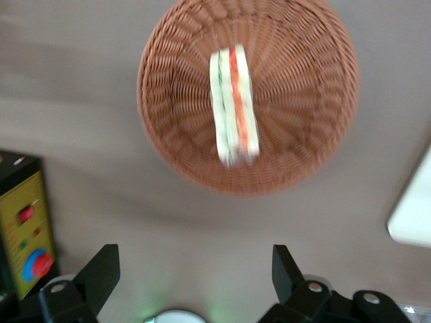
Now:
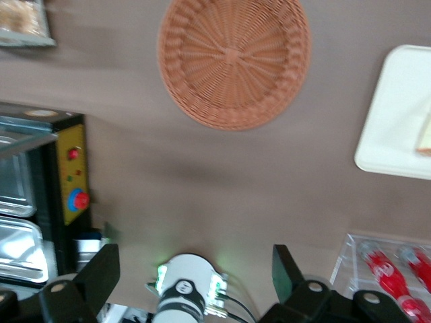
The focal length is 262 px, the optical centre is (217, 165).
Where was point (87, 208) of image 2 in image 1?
[52, 265]
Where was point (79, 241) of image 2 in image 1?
hidden
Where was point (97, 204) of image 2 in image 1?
[65, 258]
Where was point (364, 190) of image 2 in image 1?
[393, 257]
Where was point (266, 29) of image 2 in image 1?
[292, 65]
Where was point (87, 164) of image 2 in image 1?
[50, 214]
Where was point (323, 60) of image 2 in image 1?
[365, 108]
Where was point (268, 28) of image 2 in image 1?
[295, 64]
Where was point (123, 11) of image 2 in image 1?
[88, 26]
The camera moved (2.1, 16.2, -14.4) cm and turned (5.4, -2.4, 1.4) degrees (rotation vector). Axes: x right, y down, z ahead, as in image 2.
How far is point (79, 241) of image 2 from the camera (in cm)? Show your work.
Match in image 1: hidden, so can't triangulate
Estimated depth ≈ 68.7 cm
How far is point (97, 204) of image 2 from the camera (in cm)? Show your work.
Match in image 1: (65, 258)
Lens distortion: small
With the camera's turn undone = (65, 258) rotated by (-5.4, 2.4, -1.4) degrees = (76, 288)
Shift in y = 288 - 204 = 84 px
Pixels from centre = 288 - 165 = 123 px
Depth = (focal length * move down - pixels from centre * move ahead) / shift = (262 * 16.2 - 123 * (-14.4)) / 84 = (4244.4 - (-1771.2)) / 84 = 6015.6 / 84 = 71.6 cm
